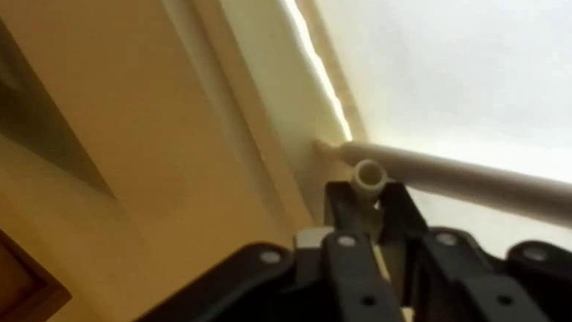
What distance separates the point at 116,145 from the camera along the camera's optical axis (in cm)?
25.1

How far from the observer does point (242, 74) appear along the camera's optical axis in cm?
15.8

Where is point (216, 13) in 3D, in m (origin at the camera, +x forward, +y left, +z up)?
(0.150, 0.020, 0.041)

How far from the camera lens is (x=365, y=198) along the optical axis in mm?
157

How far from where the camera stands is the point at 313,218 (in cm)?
17.5

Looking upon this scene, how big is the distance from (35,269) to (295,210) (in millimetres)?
273

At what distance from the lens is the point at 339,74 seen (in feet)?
0.549

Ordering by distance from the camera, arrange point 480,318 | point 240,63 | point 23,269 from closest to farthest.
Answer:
point 480,318
point 240,63
point 23,269

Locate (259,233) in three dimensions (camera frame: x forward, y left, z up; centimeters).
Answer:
(19.3, 1.0, -2.6)

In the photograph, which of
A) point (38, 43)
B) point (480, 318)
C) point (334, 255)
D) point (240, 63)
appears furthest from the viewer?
point (38, 43)

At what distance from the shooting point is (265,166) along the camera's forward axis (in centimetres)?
17.5

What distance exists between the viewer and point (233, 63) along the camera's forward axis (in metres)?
0.157

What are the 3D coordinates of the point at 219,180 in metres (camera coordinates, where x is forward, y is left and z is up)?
(0.194, 0.024, -0.007)

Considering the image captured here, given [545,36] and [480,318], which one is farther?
[545,36]

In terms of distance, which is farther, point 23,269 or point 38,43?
point 23,269

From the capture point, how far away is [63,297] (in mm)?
364

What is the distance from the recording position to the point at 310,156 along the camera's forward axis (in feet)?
0.556

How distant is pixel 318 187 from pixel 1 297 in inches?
10.94

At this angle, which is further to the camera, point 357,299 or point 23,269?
point 23,269

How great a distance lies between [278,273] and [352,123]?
7.3 cm

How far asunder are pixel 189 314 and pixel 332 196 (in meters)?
0.068

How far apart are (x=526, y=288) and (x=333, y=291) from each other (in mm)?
46
